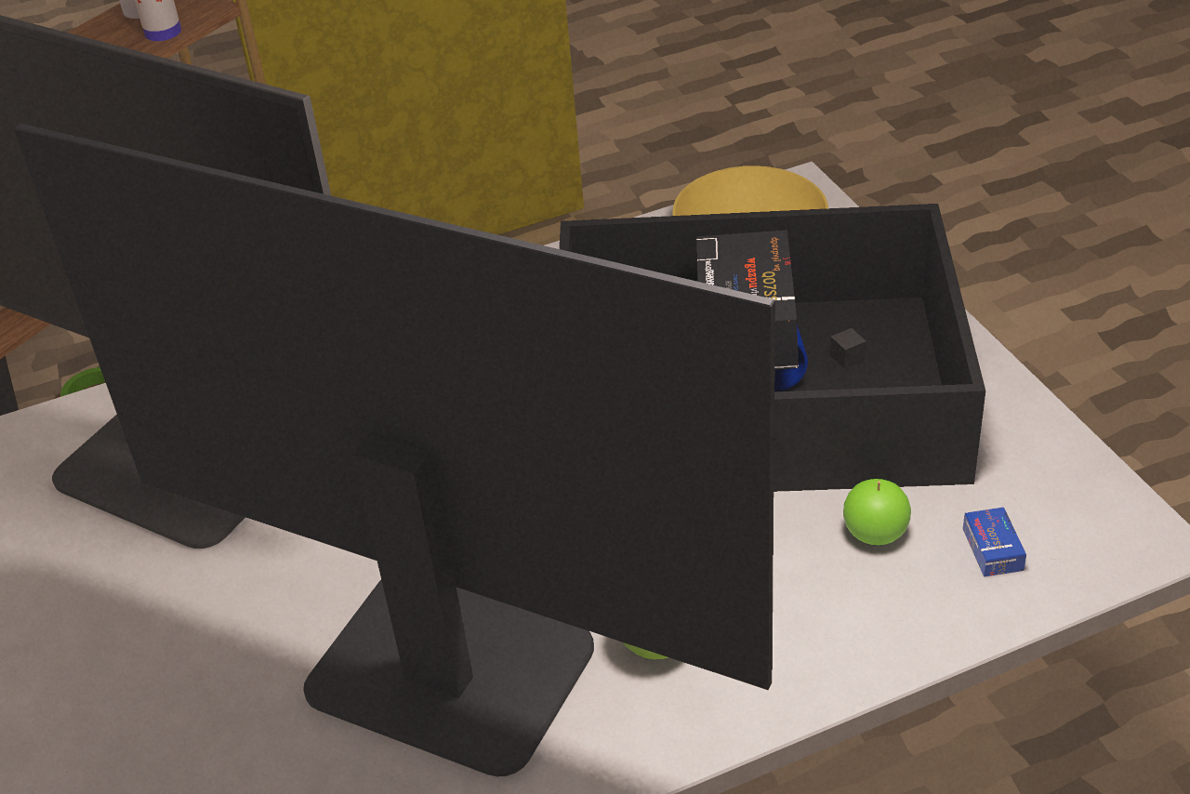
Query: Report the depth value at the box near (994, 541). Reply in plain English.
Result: I'd estimate 144 cm.
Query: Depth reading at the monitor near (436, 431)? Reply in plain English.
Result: I'd estimate 118 cm.
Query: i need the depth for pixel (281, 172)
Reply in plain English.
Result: About 124 cm.
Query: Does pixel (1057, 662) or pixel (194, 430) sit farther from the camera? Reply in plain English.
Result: Pixel (1057, 662), it's more distant.
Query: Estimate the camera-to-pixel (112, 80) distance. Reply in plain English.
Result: Pixel (112, 80) sits about 127 cm away.
